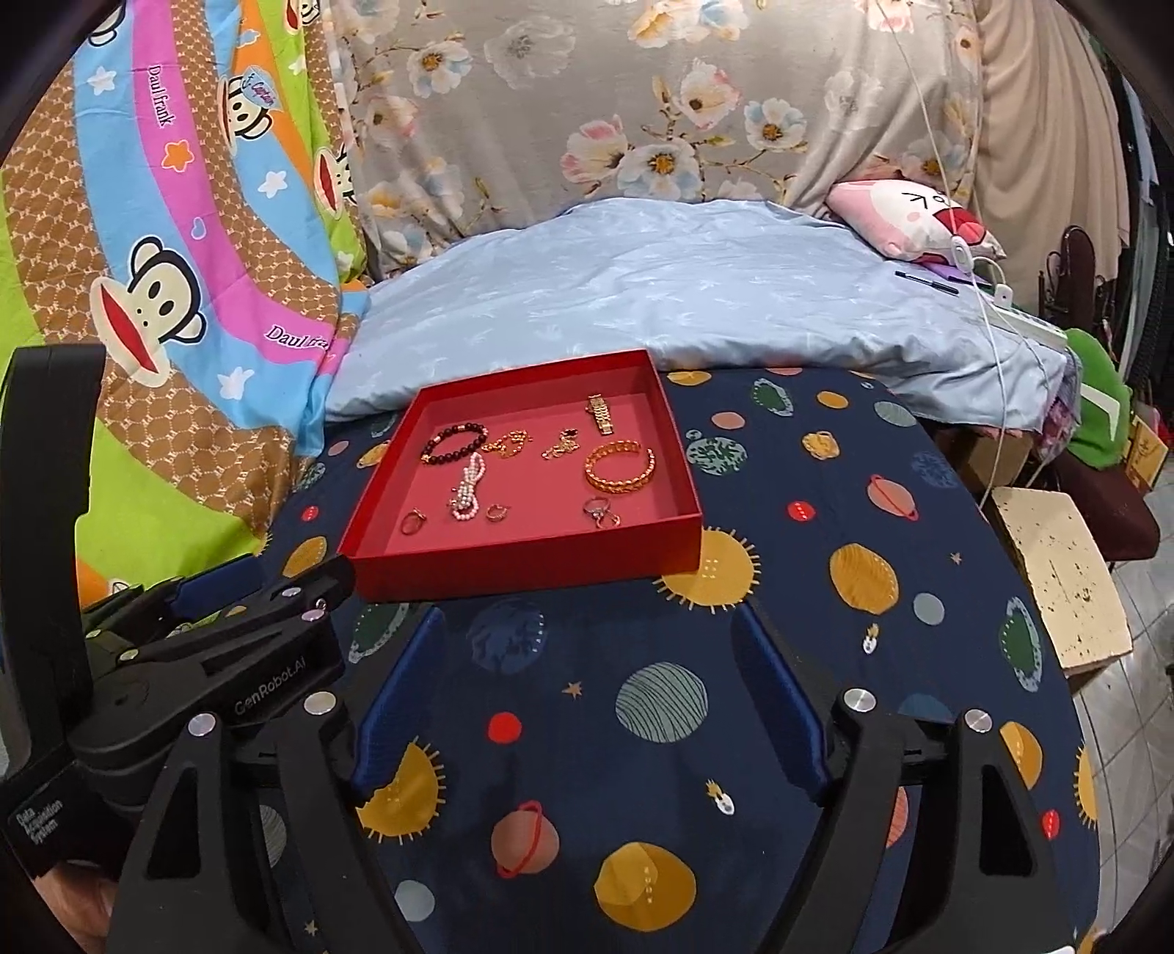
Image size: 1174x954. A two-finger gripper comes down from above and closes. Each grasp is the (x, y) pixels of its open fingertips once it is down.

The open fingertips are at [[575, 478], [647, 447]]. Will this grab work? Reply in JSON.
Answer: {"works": true}

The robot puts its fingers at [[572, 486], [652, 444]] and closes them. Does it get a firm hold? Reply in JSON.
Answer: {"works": true}

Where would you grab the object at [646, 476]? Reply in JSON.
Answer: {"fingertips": [[573, 475], [666, 462]]}

